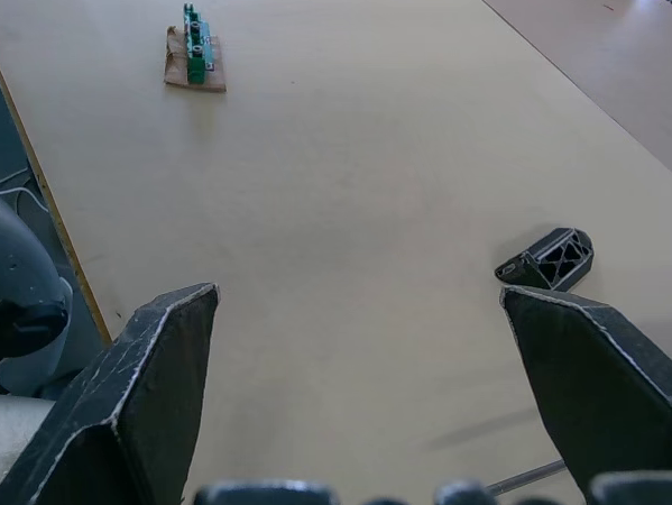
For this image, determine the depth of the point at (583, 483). It's 8 cm away.
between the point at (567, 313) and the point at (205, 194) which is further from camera The point at (205, 194) is the more distant one.
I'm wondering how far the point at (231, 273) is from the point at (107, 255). Around 4 cm.
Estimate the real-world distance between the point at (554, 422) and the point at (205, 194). Looks like 15 cm.
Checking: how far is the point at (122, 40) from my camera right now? Around 22 cm.
